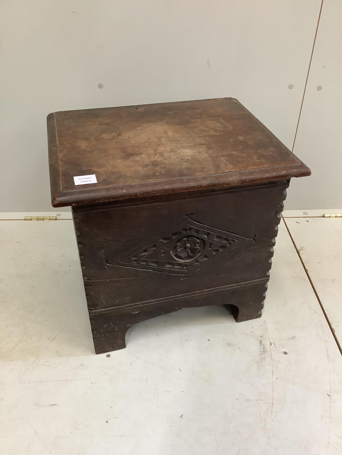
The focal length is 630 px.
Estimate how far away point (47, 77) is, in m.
1.412
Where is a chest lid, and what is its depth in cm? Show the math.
Position in the image: (162, 150)
Edge pixels: (49, 156), (286, 147)
Apparent size = √((286 − 49)² + (156 − 147)²) = 237 px
Actual size ≈ 42.9 cm
Depth = focal length × actual size ÷ apparent size = 630 × 42.9 ÷ 237 = 114.0 cm
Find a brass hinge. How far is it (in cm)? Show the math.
Position in the image: (39, 218)
Edge pixels: (24, 219), (56, 218)
Apparent size = √((56 − 24)² + (219 − 218)²) = 32 px
Actual size ≈ 8.2 cm
Depth = focal length × actual size ÷ apparent size = 630 × 8.2 ÷ 32 = 161.4 cm
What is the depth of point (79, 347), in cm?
126.3
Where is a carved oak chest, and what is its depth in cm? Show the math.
Position in the image: (169, 207)
Edge pixels: (53, 203), (281, 210)
Apparent size = √((281 − 53)² + (210 − 203)²) = 228 px
Actual size ≈ 41.8 cm
Depth = focal length × actual size ÷ apparent size = 630 × 41.8 ÷ 228 = 115.5 cm
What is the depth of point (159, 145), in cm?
114.8
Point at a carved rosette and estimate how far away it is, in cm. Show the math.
Position in the image: (181, 249)
Edge pixels: (106, 264), (252, 239)
Apparent size = √((252 − 106)² + (264 − 239)²) = 148 px
Actual size ≈ 27.4 cm
Depth = focal length × actual size ÷ apparent size = 630 × 27.4 ÷ 148 = 116.6 cm
